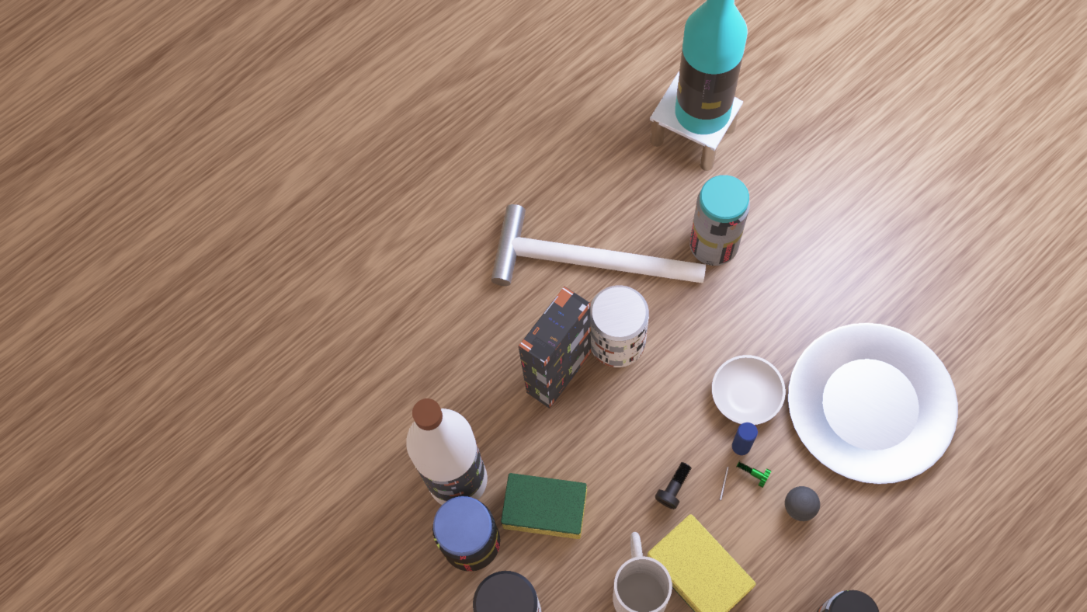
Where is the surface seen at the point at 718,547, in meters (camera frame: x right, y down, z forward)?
(0.211, 0.291, 1.450)

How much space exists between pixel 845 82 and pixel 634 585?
773 millimetres

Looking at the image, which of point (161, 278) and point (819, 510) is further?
point (161, 278)

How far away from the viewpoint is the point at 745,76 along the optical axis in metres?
1.726

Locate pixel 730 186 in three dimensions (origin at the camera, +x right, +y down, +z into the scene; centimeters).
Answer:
(23.3, -14.9, 149.9)

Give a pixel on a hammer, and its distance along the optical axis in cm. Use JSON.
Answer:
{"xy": [579, 255], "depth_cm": 160.7}

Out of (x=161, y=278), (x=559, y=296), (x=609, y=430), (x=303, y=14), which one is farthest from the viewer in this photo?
(x=303, y=14)

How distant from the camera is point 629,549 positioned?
1487 millimetres

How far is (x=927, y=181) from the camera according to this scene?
65.10 inches

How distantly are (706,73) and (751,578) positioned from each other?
61.5 cm

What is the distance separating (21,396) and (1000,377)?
4.202ft

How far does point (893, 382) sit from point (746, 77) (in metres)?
0.489

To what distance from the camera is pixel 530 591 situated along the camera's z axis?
136.5 centimetres

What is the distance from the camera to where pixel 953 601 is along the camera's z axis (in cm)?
144.8

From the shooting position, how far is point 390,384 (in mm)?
1578

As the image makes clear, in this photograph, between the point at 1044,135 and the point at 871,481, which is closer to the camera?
the point at 871,481

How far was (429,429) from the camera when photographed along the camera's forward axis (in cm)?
125.6

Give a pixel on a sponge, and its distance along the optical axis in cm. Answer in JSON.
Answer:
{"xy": [544, 505], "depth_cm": 147.4}

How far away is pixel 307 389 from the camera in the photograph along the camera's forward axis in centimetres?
158.0
